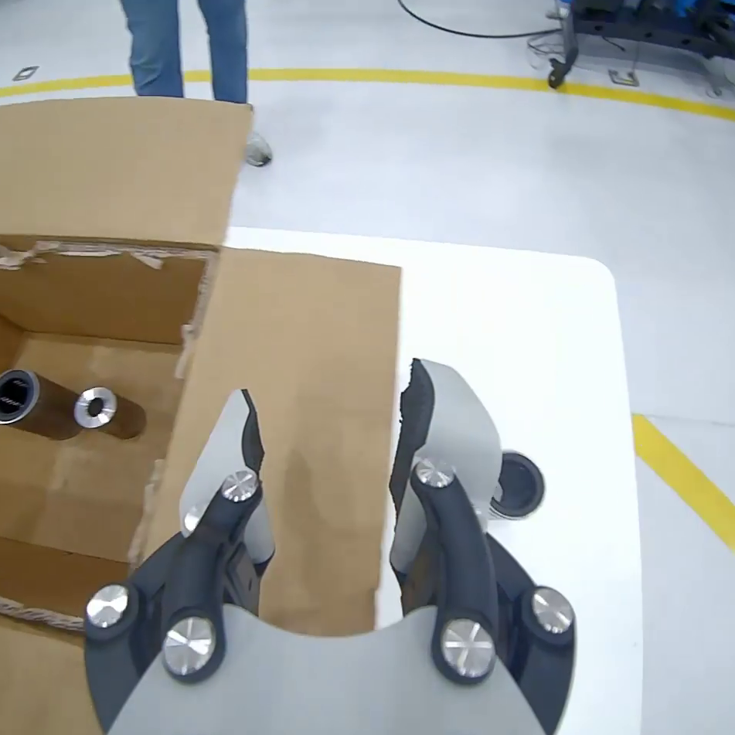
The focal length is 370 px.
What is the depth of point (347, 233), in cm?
124.1
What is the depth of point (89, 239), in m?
0.248
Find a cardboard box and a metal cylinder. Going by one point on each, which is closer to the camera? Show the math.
Cardboard box: at (57, 238), depth ≈ 25.0 cm
Metal cylinder: at (22, 399), depth ≈ 33.2 cm
Comparison: 25.0 < 33.2
Closer to the camera: cardboard box
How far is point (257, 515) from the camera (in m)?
0.087
